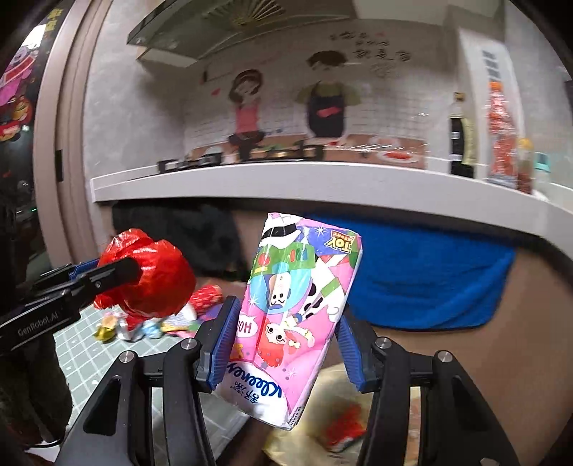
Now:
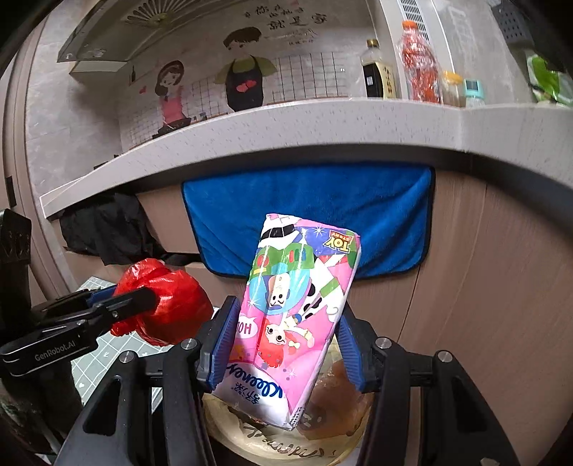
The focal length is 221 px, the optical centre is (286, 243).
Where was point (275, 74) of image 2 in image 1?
[359, 105]
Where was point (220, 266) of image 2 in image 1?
hidden
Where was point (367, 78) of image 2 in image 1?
[454, 132]
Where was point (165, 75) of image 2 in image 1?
[241, 83]
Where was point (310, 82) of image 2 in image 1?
[393, 121]
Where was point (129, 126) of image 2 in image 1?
[196, 126]
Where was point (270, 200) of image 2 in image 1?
[392, 255]
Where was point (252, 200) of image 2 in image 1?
[375, 252]
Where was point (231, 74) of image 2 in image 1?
[313, 96]
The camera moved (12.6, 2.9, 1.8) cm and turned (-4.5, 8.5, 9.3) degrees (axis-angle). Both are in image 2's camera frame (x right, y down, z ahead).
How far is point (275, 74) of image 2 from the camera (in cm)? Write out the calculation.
In image 1: (359, 105)
Lens distortion: too large to triangulate
Depth by eye ≈ 65.5 cm
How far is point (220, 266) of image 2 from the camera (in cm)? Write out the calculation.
In image 1: hidden, so can't triangulate
Depth by eye ≈ 35.9 cm
